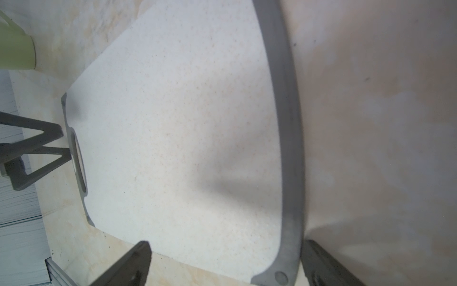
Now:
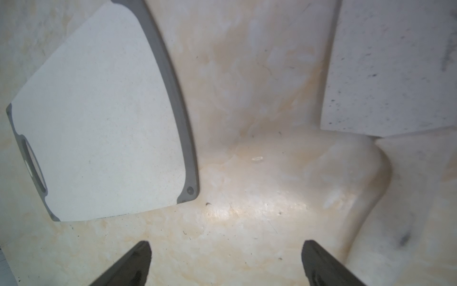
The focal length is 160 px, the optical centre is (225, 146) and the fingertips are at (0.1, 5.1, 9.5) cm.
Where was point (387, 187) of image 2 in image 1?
out of view
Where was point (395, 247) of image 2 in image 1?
out of view
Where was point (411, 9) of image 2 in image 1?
out of view
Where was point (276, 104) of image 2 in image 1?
out of view
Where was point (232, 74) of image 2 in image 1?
out of view
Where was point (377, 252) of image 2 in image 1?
out of view
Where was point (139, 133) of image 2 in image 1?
[210, 166]
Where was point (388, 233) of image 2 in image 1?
out of view
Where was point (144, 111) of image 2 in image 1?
[226, 139]
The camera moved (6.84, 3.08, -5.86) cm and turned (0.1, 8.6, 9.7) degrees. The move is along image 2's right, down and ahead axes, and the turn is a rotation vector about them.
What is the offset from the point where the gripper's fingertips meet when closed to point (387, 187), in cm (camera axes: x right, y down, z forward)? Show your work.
Match in image 1: out of view, so can't triangulate
Depth by eye ≈ 10.7 cm
Right of the camera ≈ 10.9 cm
Down from the camera ≈ 2.5 cm
From the fingertips = (right, down, depth) − fingertips = (10.9, 2.5, 10.7) − (0.1, 5.1, 9.5) = (10.8, -2.6, 1.2) cm
Would closing now pinch that exact spot? no
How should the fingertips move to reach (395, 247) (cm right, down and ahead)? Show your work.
Match in image 1: out of view, so can't triangulate
Depth by eye ≈ 10.4 cm
Right of the camera ≈ 11.1 cm
Down from the camera ≈ 6.1 cm
From the fingertips = (right, down, depth) − fingertips = (11.1, 6.1, 10.4) − (0.1, 5.1, 9.5) = (11.0, 1.0, 0.9) cm
Would closing now pinch that exact spot? no
